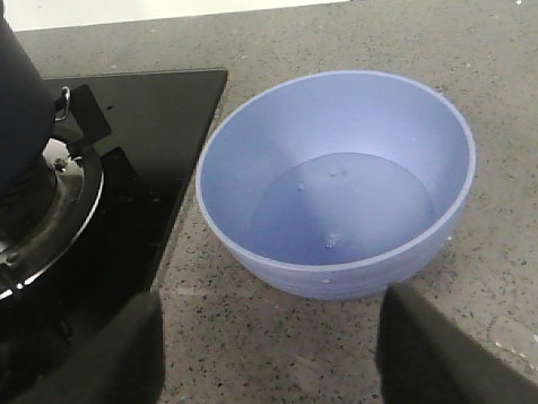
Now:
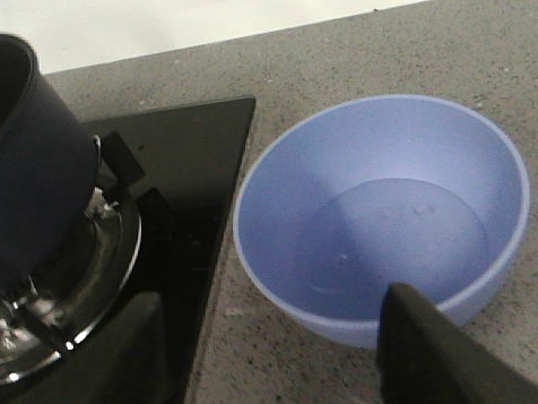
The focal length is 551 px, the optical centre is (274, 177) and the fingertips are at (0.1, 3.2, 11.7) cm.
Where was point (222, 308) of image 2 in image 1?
[176, 262]
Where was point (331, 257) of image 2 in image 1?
[287, 218]
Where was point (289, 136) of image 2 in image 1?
[258, 100]
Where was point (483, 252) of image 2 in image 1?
[427, 221]
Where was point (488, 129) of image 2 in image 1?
[446, 109]
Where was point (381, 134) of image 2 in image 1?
[346, 108]
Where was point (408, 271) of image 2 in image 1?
[357, 235]
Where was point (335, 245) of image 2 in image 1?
[292, 208]
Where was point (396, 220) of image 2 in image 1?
[351, 190]
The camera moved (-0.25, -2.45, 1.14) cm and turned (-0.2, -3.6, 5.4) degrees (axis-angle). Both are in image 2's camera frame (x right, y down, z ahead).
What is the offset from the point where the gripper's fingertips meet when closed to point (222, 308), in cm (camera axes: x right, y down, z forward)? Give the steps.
In image 1: (176, 262)
Lens distortion: small
Corrected for the turn = (176, 262) rotated by (0.2, 3.6, -5.4) degrees = (220, 266)
Shift in y = 266 - 308 = -42 px
Pixels from centre = 266 - 177 = 89 px
Depth = (focal length * move down - pixels from centre * move ahead) / shift = (551 * (-2.45) - 89 * 1.14) / (-42) = (-1349.95 - 101.46) / (-42) = -1451.41 / (-42) = 34.6 cm
Right of the camera = (x - centre x) * depth / focal length = (222 - 274) * 34.6 / 551 = -3.3 cm
Down from the camera = (y - centre y) * depth / focal length = (308 - 177) * 34.6 / 551 = 8.2 cm
Offset = (right, down, depth) - fingertips = (-3.3, 8.2, 34.6) - (0.1, 3.2, 11.7) = (-3.4, 5.0, 22.9) cm
Would closing now pinch that exact spot? no
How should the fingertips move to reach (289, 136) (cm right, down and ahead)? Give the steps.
In image 1: (258, 100)
Lens distortion: small
Corrected for the turn = (258, 100) rotated by (0.2, 3.6, -5.4) degrees = (285, 98)
Shift in y = 98 - 136 = -38 px
Pixels from centre = 98 - 177 = -79 px
Depth = (focal length * move down - pixels from centre * move ahead) / shift = (551 * (-2.45) - (-79) * 1.14) / (-38) = (-1349.95 - (-90.06)) / (-38) = -1259.89 / (-38) = 33.2 cm
Right of the camera = (x - centre x) * depth / focal length = (289 - 274) * 33.2 / 551 = 0.9 cm
Down from the camera = (y - centre y) * depth / focal length = (136 - 177) * 33.2 / 551 = -2.5 cm
Offset = (right, down, depth) - fingertips = (0.9, -2.5, 33.2) - (0.1, 3.2, 11.7) = (0.8, -5.7, 21.5) cm
Would closing now pinch that exact spot? no
